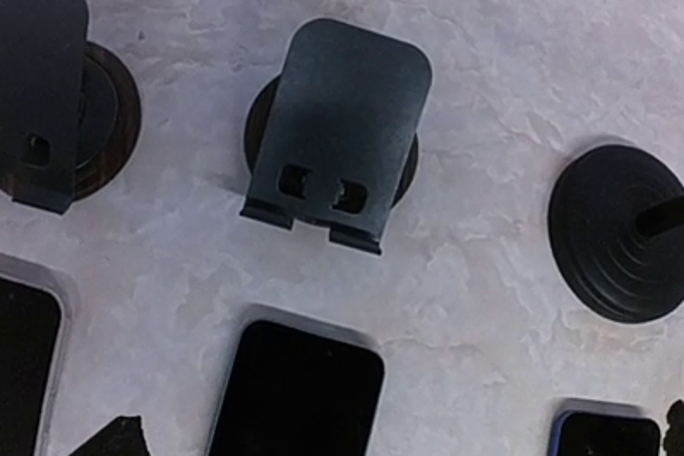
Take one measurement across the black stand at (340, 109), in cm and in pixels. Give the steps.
Actual size ≈ 9.6 cm
Opposite edges: (308, 223), (364, 29)
Size in pixels = sqrt((364 - 308)^2 + (223 - 29)^2) = 202 px
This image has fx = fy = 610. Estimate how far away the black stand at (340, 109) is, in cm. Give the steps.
Depth = focal length * actual size / size in pixels = 610 * 9.6 / 202 = 29.0 cm
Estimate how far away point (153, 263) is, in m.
0.27
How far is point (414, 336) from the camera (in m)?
0.30
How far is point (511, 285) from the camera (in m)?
0.32
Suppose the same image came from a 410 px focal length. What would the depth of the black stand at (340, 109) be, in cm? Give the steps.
Depth = focal length * actual size / size in pixels = 410 * 9.6 / 202 = 19.5 cm
